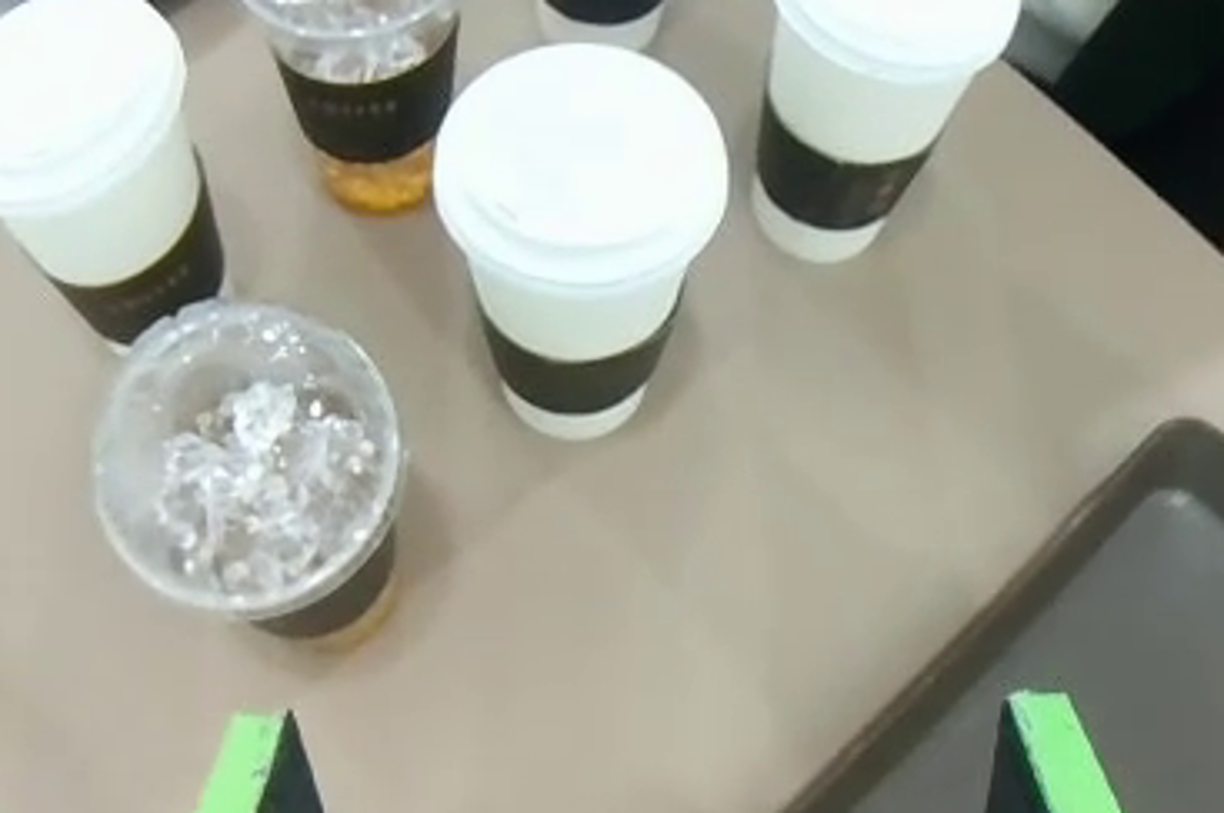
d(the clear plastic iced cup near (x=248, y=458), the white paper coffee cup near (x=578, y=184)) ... 121 mm
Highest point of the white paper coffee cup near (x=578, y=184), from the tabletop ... 168 mm
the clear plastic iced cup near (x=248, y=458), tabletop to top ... 169 mm
